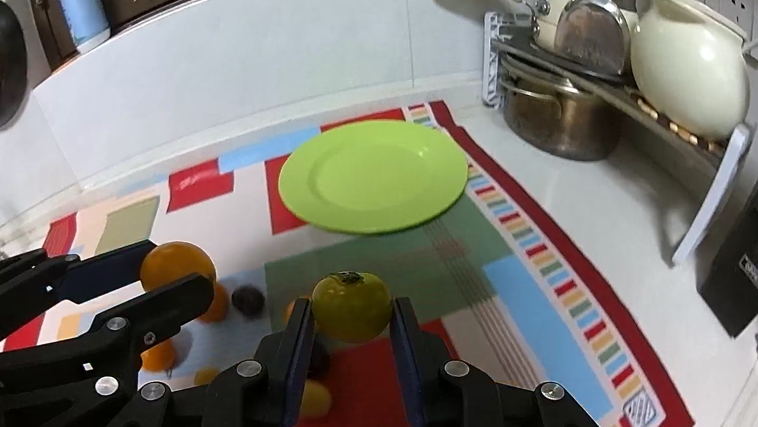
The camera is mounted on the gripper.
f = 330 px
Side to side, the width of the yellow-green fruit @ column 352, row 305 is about 28 millimetres.
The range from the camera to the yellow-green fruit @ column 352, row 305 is 106 millimetres.
